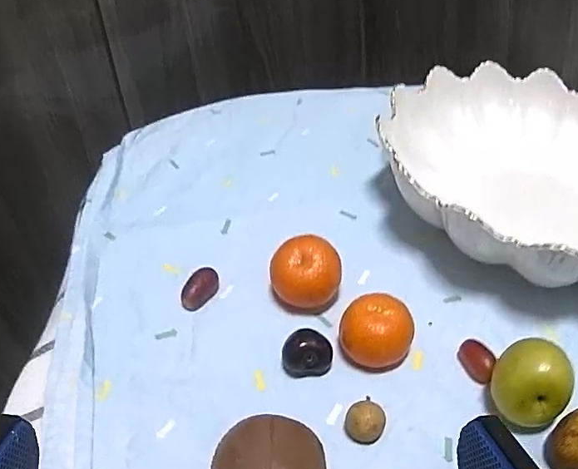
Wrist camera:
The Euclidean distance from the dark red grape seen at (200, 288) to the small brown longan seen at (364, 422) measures 5.8 in.
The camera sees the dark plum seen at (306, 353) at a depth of 11.4 in.
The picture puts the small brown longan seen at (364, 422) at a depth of 9.9 in.
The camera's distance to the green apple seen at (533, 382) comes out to 9.3 in.
